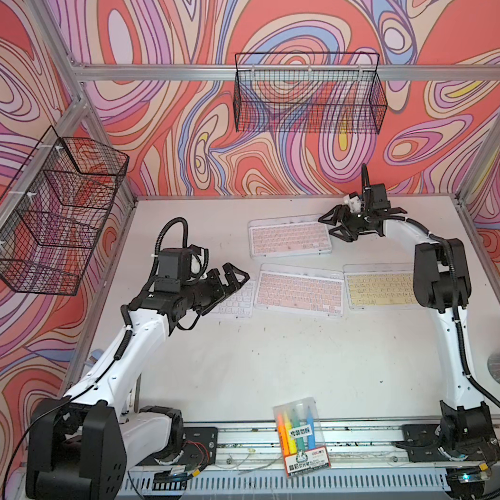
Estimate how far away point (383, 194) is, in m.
0.934
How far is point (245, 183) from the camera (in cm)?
121.8
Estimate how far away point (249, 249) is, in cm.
108.2
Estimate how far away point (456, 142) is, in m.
1.104
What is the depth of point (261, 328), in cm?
92.4
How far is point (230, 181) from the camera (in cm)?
121.7
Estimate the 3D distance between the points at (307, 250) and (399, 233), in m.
0.335
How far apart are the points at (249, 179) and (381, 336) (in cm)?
66.1
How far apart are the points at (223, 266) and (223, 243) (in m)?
0.334
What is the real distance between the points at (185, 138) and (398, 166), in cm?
70.6
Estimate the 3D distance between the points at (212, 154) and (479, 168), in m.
0.882
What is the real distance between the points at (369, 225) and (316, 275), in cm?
22.4
